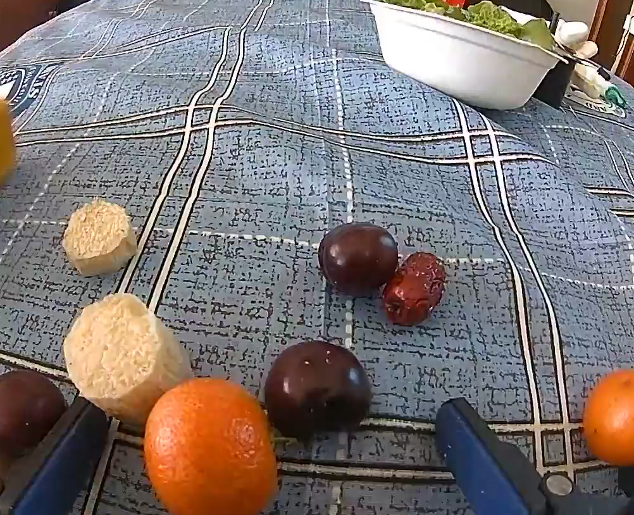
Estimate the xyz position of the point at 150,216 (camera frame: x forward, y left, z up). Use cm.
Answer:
(15.9, 7.2, 1.9)

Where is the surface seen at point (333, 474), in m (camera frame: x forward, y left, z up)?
(0.099, -0.006, -0.062)

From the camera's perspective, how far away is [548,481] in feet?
0.207

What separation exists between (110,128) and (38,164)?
0.050 meters

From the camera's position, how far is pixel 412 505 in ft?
0.309

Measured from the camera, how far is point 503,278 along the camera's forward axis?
14.9cm

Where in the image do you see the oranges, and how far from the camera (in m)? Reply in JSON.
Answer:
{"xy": [211, 453], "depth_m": 0.069}

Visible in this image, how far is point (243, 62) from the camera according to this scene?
25.9 cm

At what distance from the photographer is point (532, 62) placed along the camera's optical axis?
0.630 ft

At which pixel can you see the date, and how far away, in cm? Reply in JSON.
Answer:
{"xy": [413, 288], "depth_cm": 12.6}

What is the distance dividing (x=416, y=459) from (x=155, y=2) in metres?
0.550

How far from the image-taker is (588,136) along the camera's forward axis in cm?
24.5

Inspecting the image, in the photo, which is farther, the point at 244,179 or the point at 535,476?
the point at 244,179

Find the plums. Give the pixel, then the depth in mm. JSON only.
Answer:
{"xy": [317, 389], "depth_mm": 97}

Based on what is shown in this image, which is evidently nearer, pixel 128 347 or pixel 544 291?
pixel 128 347

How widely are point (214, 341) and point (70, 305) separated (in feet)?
0.198

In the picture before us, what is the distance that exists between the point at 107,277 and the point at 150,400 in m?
0.070

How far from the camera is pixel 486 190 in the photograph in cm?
19.1

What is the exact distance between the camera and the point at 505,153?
0.191 meters

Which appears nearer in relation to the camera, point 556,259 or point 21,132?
point 556,259
